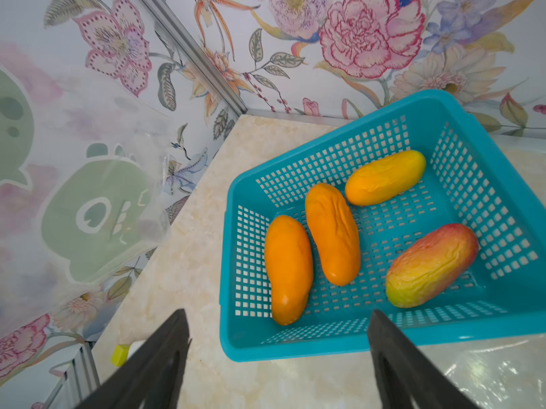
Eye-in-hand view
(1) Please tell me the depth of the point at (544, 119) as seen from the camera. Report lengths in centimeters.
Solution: 28.4 cm
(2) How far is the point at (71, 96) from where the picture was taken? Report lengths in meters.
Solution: 0.463 m
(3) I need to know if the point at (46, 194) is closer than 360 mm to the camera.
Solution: no
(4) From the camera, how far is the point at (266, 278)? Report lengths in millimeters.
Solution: 387 mm
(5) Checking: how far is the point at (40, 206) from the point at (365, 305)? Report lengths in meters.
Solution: 0.639 m
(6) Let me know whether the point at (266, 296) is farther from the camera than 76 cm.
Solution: no
